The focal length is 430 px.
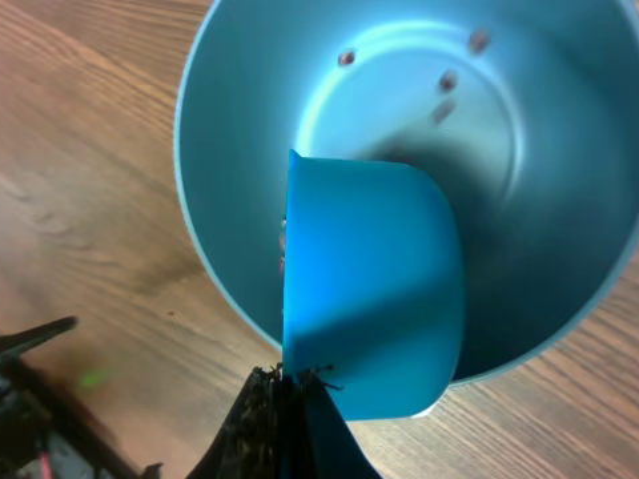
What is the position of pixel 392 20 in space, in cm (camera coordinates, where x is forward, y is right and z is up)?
(19.2, 3.2, 9.7)

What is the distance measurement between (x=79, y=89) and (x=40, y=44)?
60 millimetres

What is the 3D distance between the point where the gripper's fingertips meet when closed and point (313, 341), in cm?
1.3

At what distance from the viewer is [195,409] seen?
0.362 meters

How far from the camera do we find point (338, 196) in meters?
0.116

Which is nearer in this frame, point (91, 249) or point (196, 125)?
point (196, 125)

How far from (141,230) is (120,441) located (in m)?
0.228

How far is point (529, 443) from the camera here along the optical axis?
0.814 ft

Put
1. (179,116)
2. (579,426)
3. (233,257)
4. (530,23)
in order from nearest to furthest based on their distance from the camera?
(530,23) < (179,116) < (233,257) < (579,426)

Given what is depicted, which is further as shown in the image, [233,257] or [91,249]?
[91,249]

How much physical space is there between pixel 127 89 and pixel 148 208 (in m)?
0.092

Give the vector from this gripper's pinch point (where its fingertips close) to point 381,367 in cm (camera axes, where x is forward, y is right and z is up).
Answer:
(1.2, 2.0, 0.3)

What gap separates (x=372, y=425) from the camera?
289mm

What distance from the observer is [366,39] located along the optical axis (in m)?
0.199

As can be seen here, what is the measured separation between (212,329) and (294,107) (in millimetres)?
196

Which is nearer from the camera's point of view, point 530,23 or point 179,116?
point 530,23

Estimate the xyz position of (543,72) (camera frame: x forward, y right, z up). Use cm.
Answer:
(16.5, 8.4, 6.2)

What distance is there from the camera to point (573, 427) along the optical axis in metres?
0.236

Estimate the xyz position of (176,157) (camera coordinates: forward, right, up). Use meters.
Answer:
(0.183, -0.062, 0.035)

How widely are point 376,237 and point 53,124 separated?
0.373 metres

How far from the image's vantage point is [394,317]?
107 millimetres

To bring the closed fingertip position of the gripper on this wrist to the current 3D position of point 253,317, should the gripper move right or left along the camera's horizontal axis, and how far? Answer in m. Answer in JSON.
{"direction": "left", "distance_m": 0.023}

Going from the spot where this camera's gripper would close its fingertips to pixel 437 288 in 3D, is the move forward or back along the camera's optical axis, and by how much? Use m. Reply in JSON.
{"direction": "forward", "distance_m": 0.018}

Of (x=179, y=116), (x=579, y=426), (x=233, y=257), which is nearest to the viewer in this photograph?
(x=179, y=116)

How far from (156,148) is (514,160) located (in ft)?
0.821

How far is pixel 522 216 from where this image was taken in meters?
0.182

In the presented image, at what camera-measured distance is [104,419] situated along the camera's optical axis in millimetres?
425
